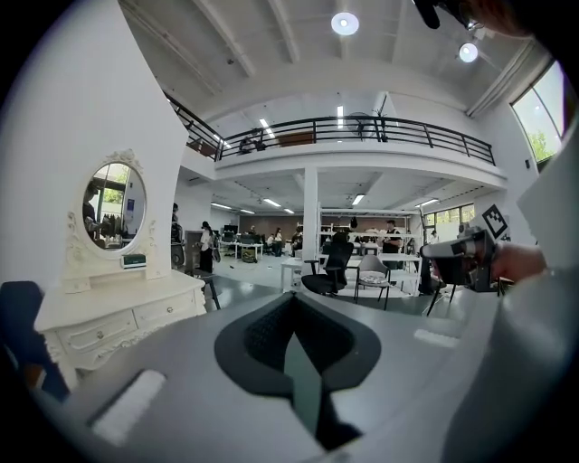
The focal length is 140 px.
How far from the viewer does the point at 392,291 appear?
231.4 centimetres

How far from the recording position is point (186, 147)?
199.2cm

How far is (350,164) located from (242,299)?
288.7cm

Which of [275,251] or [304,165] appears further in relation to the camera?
[275,251]

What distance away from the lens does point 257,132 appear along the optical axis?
9.085 feet

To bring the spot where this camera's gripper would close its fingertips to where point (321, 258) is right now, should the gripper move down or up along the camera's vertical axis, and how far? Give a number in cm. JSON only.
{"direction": "down", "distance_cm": 47.7}

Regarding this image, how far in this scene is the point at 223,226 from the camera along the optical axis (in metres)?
4.947

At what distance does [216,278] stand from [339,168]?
3.484 metres

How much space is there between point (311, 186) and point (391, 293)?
2.618 m

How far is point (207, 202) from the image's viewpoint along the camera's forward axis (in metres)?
3.762

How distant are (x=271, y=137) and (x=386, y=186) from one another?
2.983 m

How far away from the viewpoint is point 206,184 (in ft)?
11.450

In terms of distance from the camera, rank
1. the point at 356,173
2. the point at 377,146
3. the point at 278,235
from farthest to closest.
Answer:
the point at 278,235
the point at 356,173
the point at 377,146

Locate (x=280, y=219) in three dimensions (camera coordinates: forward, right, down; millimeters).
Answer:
(5393, -398, -416)

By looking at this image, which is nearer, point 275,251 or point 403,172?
point 403,172

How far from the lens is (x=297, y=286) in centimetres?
307.2

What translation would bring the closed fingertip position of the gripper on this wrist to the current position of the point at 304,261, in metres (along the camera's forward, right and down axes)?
(1.933, 0.199, 0.439)

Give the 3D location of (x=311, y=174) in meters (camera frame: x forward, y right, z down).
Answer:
(2.239, 0.357, -0.945)

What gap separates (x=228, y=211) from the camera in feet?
16.730

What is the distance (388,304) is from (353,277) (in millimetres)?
863

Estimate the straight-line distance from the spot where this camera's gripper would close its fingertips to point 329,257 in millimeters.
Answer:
1986

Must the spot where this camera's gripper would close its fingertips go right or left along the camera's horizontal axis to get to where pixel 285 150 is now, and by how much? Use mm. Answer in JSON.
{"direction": "left", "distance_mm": 109}

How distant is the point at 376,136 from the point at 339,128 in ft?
2.645

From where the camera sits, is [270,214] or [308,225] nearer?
[308,225]

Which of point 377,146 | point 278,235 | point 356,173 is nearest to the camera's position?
point 377,146

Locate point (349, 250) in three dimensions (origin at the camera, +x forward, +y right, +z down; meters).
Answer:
(1.722, 0.782, 0.272)

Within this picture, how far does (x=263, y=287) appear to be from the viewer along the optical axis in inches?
102.17
